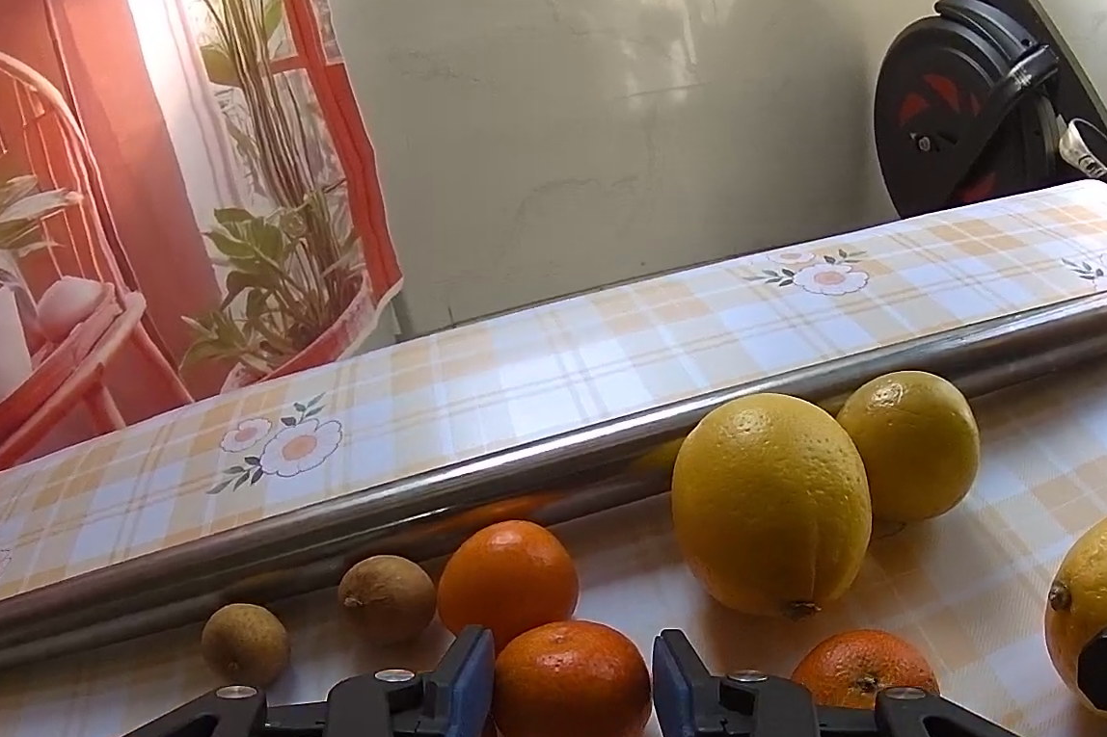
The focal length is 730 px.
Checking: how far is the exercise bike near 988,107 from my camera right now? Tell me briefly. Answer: The depth at the exercise bike near 988,107 is 85.6cm.
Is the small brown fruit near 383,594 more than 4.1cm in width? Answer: Nope.
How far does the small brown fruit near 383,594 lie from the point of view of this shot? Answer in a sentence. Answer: From the lens, the small brown fruit near 383,594 is about 19.5cm away.
